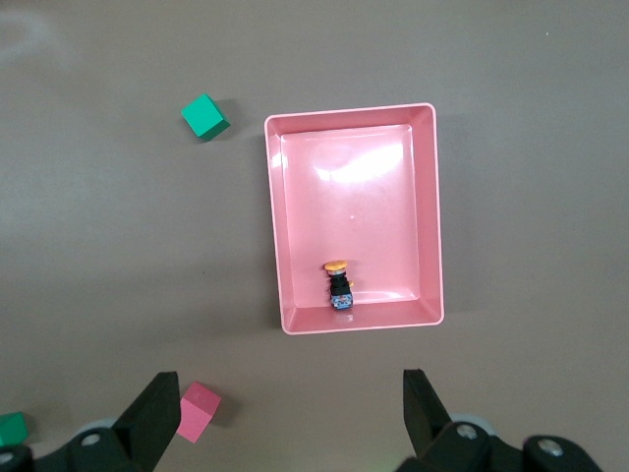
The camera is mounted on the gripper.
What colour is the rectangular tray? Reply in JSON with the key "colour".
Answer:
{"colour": "pink"}
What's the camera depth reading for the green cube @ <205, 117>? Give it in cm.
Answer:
58.5 centimeters
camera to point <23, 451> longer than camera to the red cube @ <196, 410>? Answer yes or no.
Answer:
No
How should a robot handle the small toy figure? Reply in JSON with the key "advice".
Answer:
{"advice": "Grip it gently around the body and lift it straight up, clear of the walls around it."}
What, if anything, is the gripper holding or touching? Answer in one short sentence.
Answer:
The gripper isn't holding or touching anything.
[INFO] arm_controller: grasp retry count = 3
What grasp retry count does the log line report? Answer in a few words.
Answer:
3 retries
